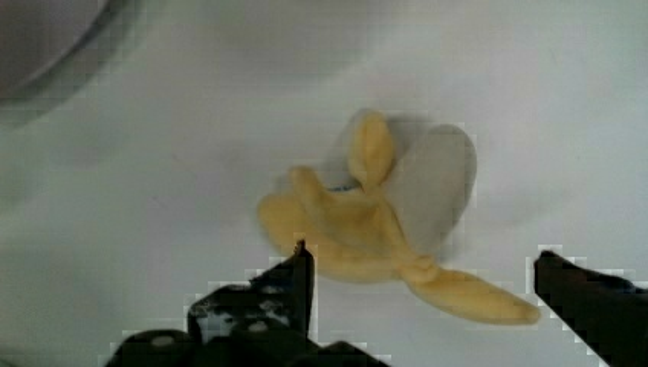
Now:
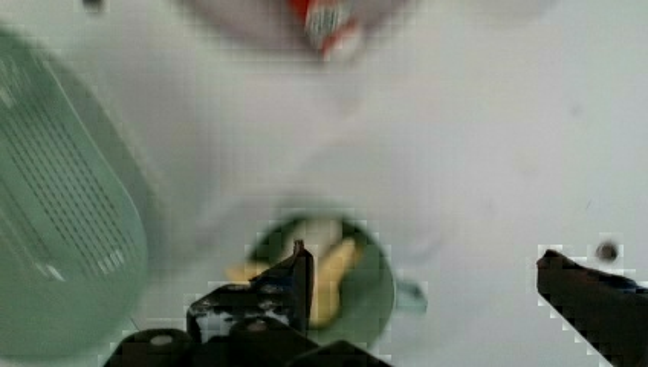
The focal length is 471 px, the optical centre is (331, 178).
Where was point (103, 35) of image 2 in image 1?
out of view
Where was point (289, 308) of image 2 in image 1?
on the gripper
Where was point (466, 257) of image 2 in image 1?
out of view
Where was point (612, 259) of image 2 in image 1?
out of view
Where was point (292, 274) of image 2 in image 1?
on the gripper
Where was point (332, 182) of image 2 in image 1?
out of view
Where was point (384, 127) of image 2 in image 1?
out of view
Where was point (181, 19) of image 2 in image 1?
out of view
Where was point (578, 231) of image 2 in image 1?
out of view
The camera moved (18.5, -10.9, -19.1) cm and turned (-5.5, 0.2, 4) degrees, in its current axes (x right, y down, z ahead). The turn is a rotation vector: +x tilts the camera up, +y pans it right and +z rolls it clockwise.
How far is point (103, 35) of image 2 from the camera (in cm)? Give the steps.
Match in image 1: out of view, so can't triangulate
Depth by eye ≈ 41.8 cm
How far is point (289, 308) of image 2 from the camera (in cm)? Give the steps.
Match in image 1: it moves with the camera, so can't triangulate
Depth by eye ≈ 11.2 cm
